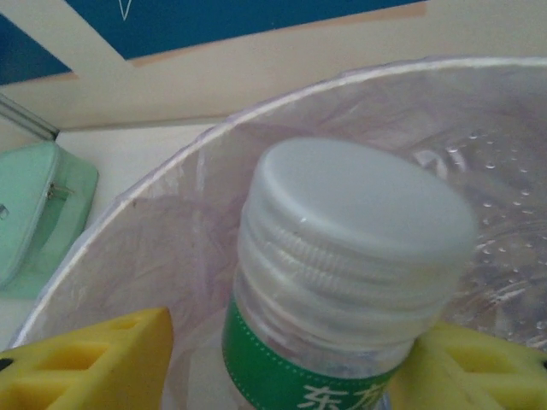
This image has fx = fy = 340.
<question>Who's closer to the camera, point (73, 290) or point (449, 334)?</question>
<answer>point (449, 334)</answer>
<question>Point (410, 272) — depth (cm)? Just the number.</question>
<answer>6.2</answer>
<question>is point (289, 348) further away than 4 cm from cam</question>
<answer>yes</answer>
<question>does the camera sit more than 200 cm from point (70, 131)</question>
<answer>no</answer>
<question>How long would a straight line from point (522, 97) to point (467, 345) be (cm)? Just the number.</question>
<answer>6.8</answer>
<question>Straight-line distance, point (449, 334) to point (70, 131) (cm)? Just the number.</question>
<answer>87.1</answer>
<question>Checking: how far is point (522, 97) from my camera right now (cm)? Just the number.</question>
<answer>9.0</answer>
